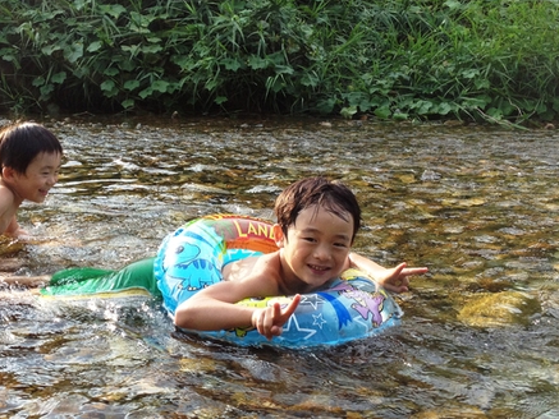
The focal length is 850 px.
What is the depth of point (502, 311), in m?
3.287
